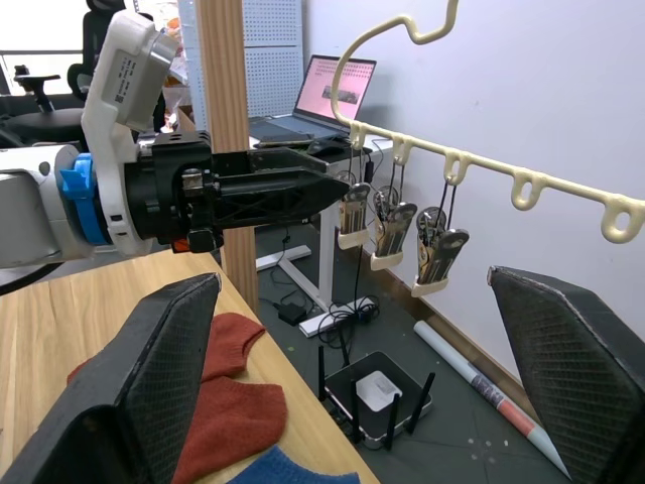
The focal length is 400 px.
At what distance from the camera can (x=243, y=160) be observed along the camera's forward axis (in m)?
0.223

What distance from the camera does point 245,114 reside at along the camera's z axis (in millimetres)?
462

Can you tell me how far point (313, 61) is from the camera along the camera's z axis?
1.444 m

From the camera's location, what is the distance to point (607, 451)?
0.064 m

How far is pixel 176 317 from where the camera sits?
0.252ft

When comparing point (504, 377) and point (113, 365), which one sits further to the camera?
point (504, 377)

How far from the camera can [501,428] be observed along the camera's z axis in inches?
40.54

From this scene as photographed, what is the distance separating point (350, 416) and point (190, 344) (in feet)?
3.215

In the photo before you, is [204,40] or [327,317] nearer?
[204,40]

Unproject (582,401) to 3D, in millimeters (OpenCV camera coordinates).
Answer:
(47, 30, 70)

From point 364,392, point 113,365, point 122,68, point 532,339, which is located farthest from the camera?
point 364,392

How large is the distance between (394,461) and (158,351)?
1.050 metres

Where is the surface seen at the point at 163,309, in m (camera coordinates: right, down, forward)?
(-0.031, 0.014, 0.076)

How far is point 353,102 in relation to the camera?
1.268 m

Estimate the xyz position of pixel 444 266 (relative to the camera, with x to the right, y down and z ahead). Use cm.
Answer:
(6.7, 1.6, 21.3)

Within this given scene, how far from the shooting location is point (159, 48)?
162 millimetres

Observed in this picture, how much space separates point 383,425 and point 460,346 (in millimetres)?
387

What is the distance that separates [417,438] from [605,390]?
3.560ft

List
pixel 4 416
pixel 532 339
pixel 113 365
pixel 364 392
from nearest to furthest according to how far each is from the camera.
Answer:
pixel 113 365
pixel 532 339
pixel 4 416
pixel 364 392

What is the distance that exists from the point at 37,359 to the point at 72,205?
303 millimetres

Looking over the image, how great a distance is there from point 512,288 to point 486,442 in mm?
1111

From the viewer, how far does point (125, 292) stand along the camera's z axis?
499mm
